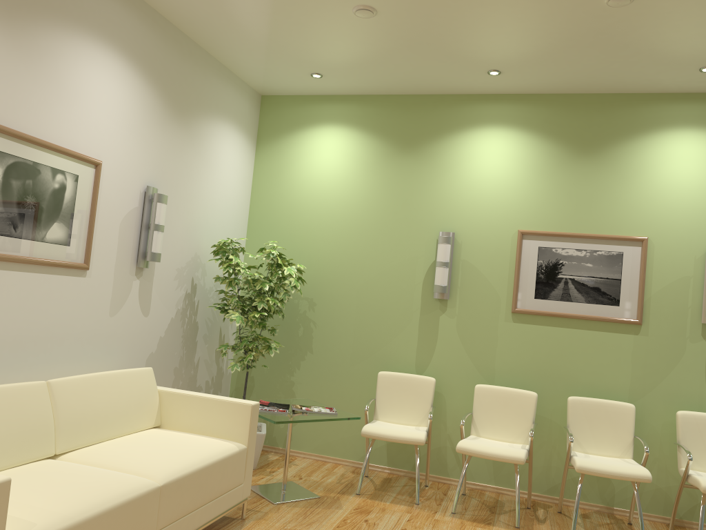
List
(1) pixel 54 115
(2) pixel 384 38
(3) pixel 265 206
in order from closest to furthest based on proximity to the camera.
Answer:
(1) pixel 54 115
(2) pixel 384 38
(3) pixel 265 206

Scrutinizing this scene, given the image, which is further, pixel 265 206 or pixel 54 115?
pixel 265 206

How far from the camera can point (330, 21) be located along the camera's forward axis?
4.21 meters

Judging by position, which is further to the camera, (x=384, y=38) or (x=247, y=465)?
(x=384, y=38)

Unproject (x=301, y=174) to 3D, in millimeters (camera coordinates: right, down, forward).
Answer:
(-484, -848, 5762)

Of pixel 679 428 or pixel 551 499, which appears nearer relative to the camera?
pixel 679 428

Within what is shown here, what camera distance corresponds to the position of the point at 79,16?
143 inches

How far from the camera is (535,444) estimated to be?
497cm

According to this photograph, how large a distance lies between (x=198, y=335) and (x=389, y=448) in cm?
191

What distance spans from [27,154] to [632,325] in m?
4.40

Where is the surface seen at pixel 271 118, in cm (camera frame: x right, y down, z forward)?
(-78, -141, 590)

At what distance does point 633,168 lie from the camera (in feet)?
16.2

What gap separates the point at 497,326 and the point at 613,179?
1520 millimetres

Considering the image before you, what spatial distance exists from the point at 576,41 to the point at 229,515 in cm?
390

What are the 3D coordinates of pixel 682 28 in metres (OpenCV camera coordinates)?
(2.07, -1.48, 3.84)

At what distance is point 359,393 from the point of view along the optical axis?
5.43 meters

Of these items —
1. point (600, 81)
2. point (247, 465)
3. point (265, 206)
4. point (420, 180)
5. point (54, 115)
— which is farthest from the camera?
point (265, 206)

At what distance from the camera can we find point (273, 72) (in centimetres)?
531

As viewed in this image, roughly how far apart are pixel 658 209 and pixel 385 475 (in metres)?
3.11

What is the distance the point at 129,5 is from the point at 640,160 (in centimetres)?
398

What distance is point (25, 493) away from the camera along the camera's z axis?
2549mm

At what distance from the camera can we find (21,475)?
2781 millimetres

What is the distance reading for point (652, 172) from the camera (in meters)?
4.88
